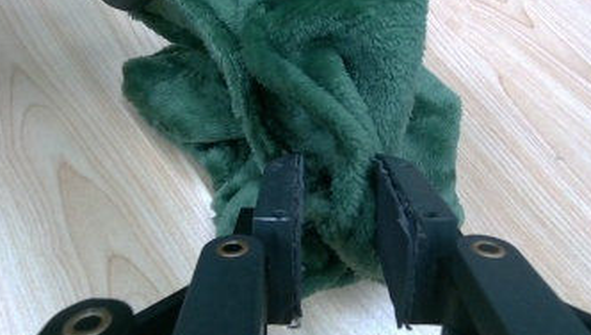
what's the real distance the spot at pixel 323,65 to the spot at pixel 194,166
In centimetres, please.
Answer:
Around 10.9 cm
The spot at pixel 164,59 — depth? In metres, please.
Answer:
Around 0.188 m
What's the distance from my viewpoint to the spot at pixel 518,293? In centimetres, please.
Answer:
Around 5.8 cm
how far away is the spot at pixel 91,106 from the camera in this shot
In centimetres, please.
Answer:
Around 21.0 cm
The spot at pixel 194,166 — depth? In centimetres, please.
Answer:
Around 19.6 cm
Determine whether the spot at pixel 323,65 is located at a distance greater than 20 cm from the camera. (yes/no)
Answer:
No
